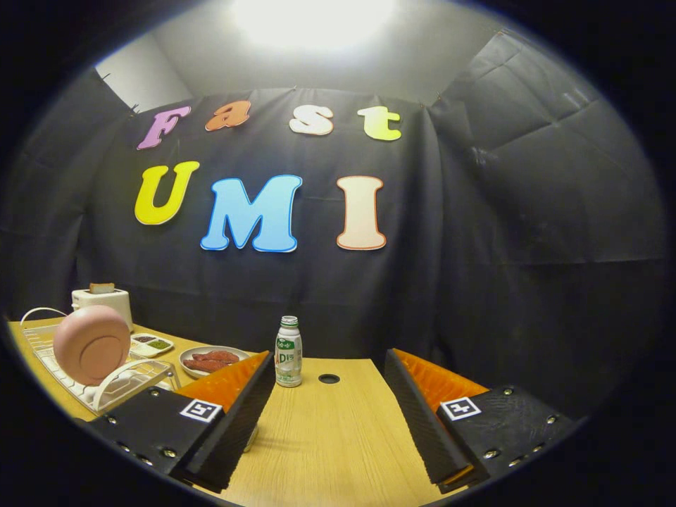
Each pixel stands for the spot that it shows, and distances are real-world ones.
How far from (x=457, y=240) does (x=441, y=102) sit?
727 mm

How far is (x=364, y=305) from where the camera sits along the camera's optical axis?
2.371 feet

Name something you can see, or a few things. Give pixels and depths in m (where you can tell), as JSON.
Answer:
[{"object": "small bottle", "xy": [288, 351], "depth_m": 0.453}, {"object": "white dish rack", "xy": [110, 384]}, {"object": "pink plate", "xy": [91, 343]}, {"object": "wooden table", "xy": [328, 443]}]

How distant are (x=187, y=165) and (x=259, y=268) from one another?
23.68 inches

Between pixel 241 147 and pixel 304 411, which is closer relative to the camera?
pixel 304 411

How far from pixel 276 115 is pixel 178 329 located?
41.43 inches

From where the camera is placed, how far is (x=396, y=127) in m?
0.817

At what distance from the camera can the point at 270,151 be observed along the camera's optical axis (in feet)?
2.516

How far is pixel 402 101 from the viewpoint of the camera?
847mm

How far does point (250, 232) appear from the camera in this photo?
2.368ft

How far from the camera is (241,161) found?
0.754m

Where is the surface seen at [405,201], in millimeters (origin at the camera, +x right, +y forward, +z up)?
(237, 765, 209)

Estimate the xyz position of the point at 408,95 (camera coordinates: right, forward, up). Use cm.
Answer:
(35.4, 86.0, 92.4)

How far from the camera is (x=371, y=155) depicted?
0.795 m

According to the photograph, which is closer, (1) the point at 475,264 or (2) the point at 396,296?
(1) the point at 475,264

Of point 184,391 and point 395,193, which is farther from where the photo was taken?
point 395,193

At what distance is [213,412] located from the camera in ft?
0.186

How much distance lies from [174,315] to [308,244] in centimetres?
58.1
